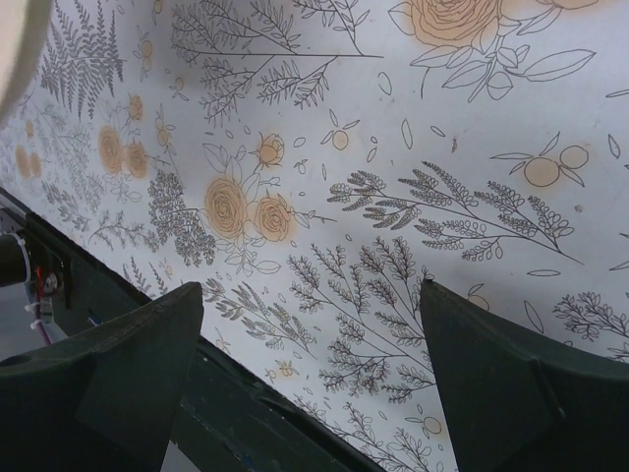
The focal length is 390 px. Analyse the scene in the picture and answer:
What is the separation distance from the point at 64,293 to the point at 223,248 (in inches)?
11.89

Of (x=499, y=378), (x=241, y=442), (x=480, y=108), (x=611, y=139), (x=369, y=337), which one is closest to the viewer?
(x=499, y=378)

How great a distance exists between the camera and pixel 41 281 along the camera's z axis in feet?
1.55

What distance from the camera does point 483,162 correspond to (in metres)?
0.15

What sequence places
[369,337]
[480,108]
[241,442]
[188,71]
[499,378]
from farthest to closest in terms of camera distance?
[241,442] > [188,71] > [369,337] > [480,108] > [499,378]

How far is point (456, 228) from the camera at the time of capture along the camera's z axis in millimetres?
164

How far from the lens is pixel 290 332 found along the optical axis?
0.24 meters

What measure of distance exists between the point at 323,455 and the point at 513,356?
0.680 ft

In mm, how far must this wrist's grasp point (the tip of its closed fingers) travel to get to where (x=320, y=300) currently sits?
70

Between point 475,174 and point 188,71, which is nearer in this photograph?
point 475,174

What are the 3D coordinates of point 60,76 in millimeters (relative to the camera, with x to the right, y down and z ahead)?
(-234, -151, 351)

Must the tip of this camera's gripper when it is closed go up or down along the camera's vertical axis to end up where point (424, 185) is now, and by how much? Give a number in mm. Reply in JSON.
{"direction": "up", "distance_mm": 43}

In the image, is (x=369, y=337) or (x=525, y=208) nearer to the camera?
(x=525, y=208)

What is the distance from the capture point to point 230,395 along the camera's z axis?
0.29 m

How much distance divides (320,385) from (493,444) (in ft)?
0.51

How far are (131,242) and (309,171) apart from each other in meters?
0.21

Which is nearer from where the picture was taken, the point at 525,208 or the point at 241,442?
the point at 525,208

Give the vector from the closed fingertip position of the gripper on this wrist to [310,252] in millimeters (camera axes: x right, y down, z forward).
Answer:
(-1, -13, 66)

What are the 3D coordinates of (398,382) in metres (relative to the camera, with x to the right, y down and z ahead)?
(0.043, 0.073, 0.198)

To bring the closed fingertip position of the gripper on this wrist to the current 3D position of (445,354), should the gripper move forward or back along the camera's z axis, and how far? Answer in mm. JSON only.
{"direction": "back", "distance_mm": 30}

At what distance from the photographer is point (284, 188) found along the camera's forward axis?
0.711ft

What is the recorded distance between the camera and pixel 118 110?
30.4 cm

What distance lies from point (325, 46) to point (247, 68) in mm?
54

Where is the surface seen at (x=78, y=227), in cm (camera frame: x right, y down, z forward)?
(-24.3, -1.3, 39.3)

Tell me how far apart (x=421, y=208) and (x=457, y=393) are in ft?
0.28

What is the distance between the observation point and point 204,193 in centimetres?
25.9

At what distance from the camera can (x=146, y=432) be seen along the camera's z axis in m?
0.10
